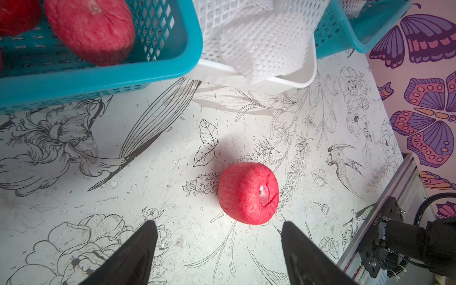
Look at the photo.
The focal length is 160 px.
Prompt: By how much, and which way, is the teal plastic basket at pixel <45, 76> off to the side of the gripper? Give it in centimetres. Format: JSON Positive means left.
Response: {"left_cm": 9.7}

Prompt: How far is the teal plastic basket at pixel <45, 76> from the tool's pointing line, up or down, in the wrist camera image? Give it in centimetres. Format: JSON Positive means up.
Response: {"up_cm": 7.8}

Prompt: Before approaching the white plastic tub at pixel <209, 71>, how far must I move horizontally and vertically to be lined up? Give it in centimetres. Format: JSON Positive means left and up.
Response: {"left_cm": 1.3, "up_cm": 6.9}

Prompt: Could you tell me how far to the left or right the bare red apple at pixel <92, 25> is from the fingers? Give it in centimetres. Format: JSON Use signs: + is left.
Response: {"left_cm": 10.9}

